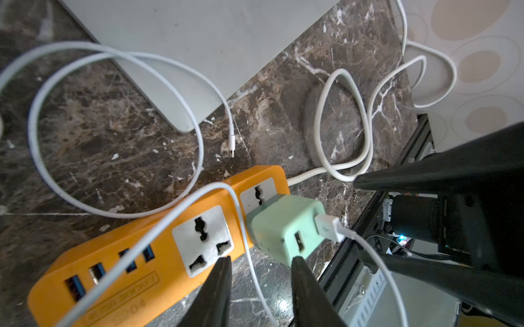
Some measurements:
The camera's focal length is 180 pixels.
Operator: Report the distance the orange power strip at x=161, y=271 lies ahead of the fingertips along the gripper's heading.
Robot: 0.7cm
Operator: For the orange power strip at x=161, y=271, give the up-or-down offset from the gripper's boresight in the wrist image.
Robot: down by 1.4cm
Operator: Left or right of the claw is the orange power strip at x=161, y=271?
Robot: left
